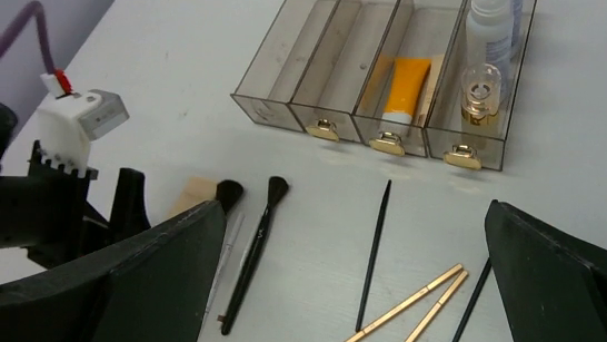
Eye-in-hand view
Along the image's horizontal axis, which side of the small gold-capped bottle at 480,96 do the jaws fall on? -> left
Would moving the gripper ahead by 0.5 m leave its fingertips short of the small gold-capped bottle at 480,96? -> No
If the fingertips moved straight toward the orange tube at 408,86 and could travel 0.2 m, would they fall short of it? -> Yes
